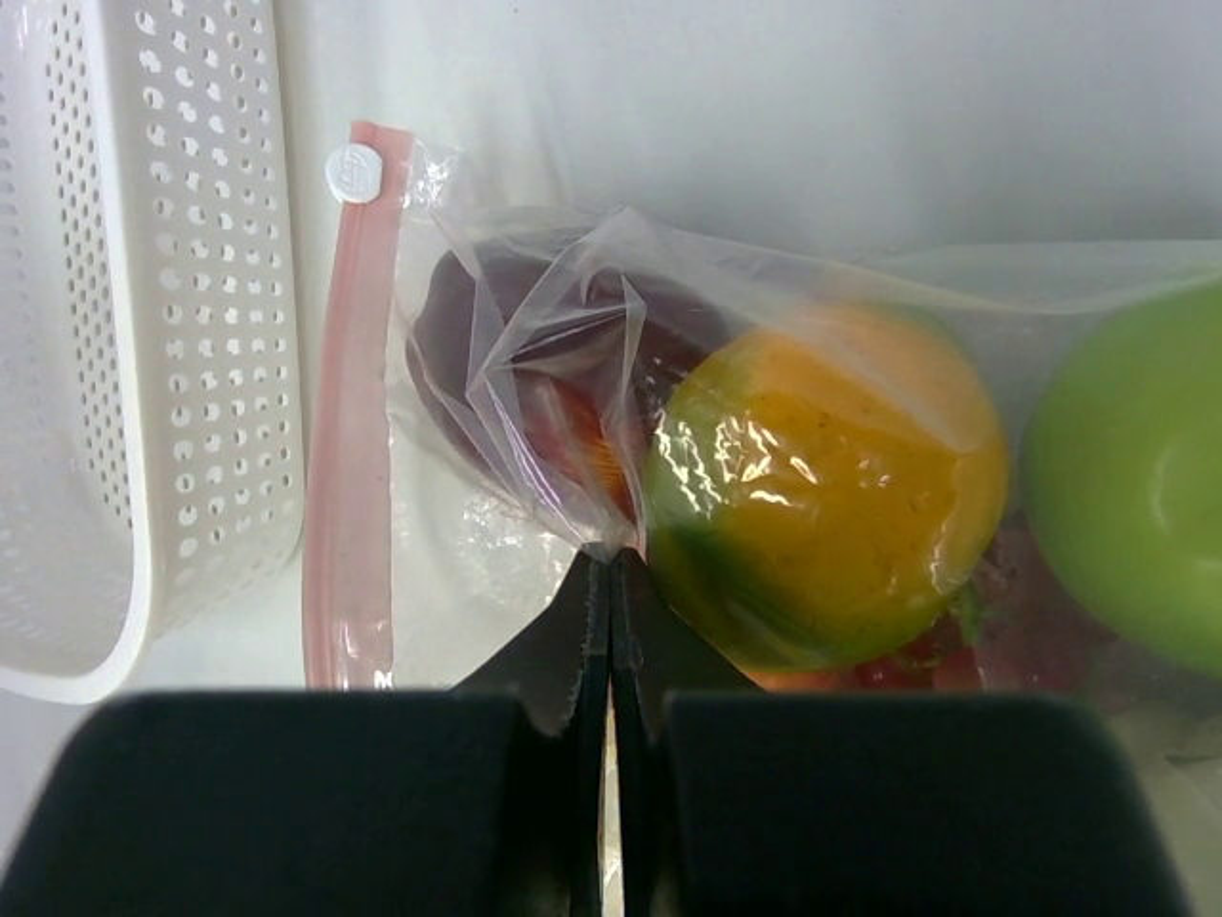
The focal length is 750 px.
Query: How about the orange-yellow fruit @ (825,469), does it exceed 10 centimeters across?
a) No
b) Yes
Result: a
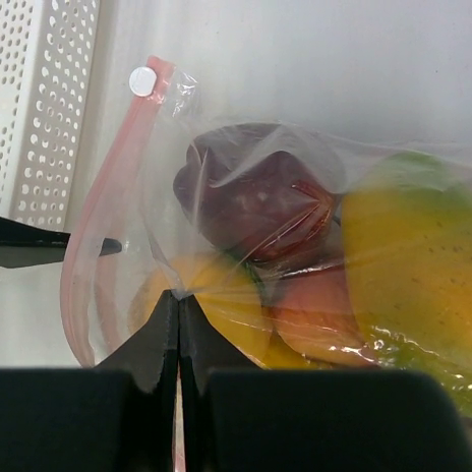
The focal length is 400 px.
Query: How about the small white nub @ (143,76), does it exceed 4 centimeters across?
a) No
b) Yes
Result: a
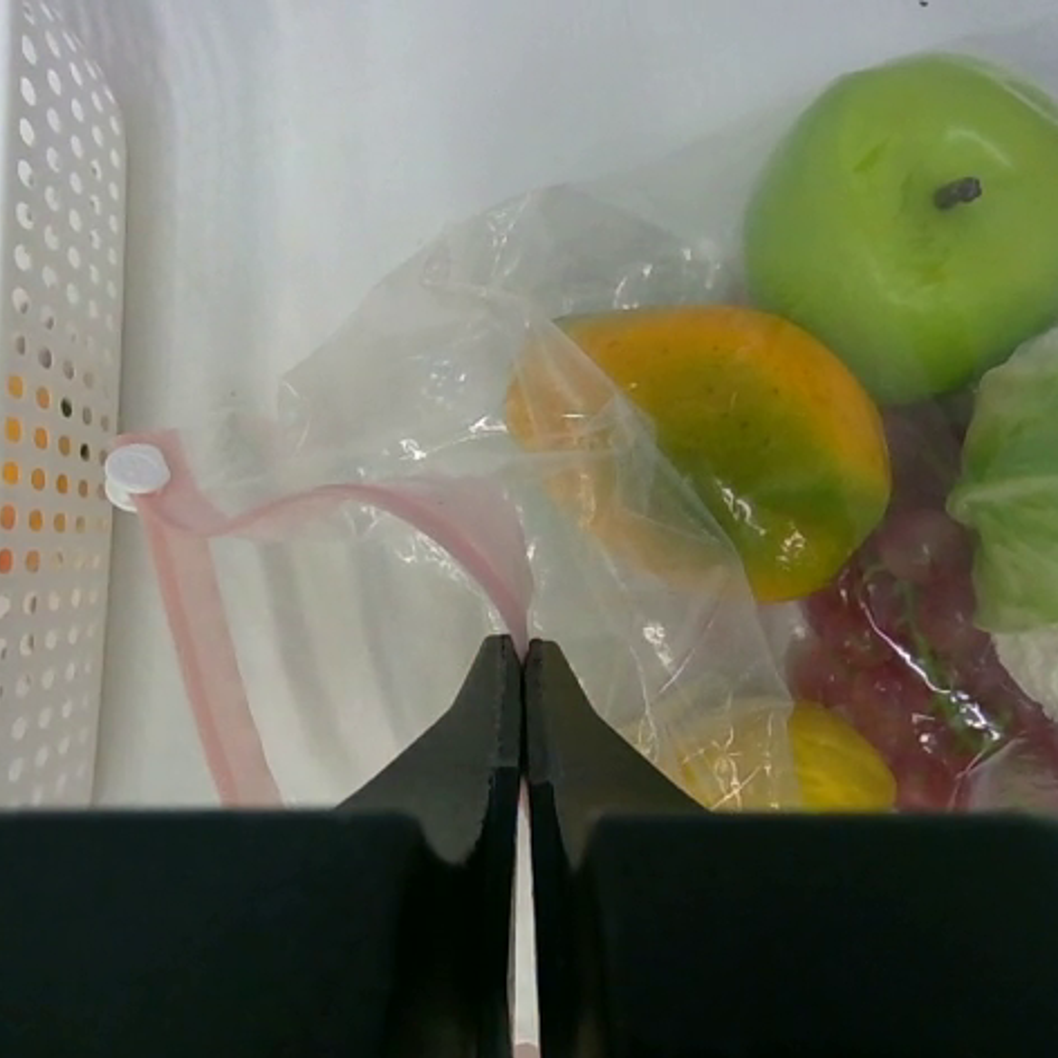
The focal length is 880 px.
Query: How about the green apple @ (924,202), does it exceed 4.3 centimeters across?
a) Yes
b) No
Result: a
